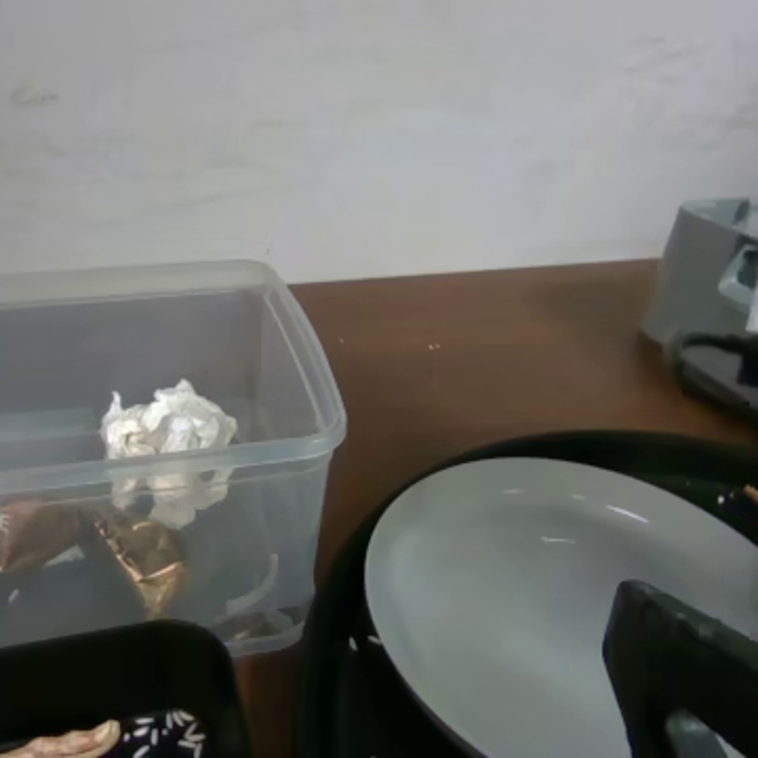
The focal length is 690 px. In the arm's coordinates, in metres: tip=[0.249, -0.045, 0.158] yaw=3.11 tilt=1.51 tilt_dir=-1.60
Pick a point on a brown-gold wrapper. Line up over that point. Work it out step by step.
Brown-gold wrapper: at (26, 537)
Spot straight below the gripper: below the image
Offset right in the image ~ -0.090 m
Offset up in the image ~ 0.118 m
Image right, in the arm's axes = (cos(yaw), sin(yaw)) = (cos(3.11), sin(3.11)) = (-1.000, 0.032)
Image up, in the arm's axes = (-sin(yaw), cos(yaw)) = (-0.032, -1.000)
Move = offset right * image right + offset up * image up = -0.090 * (-1.000, 0.032) + 0.118 * (-0.032, -1.000) = (0.086, -0.121) m
New position = tip + move = (0.249, -0.045) + (0.086, -0.121) = (0.335, -0.166) m
Distance to move = sqrt(0.086**2 + (-0.121)**2) = 0.148 m
Lined up before the move (within 0.02 m)? 0.148 >= 0.02, so no
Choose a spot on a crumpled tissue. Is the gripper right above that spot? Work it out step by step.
Crumpled tissue: at (169, 424)
Spot straight below the gripper: below the image
Offset right in the image ~ -0.059 m
Offset up in the image ~ 0.241 m
Image right, in the arm's axes = (cos(yaw), sin(yaw)) = (cos(3.11), sin(3.11)) = (-1.000, 0.032)
Image up, in the arm's axes = (-sin(yaw), cos(yaw)) = (-0.032, -1.000)
Move = offset right * image right + offset up * image up = -0.059 * (-1.000, 0.032) + 0.241 * (-0.032, -1.000) = (0.051, -0.243) m
New position = tip + move = (0.249, -0.045) + (0.051, -0.243) = (0.300, -0.288) m
Distance to move = sqrt(0.051**2 + (-0.243)**2) = 0.248 m
Lined up (within 0.02 m)? 0.248 >= 0.02, so no
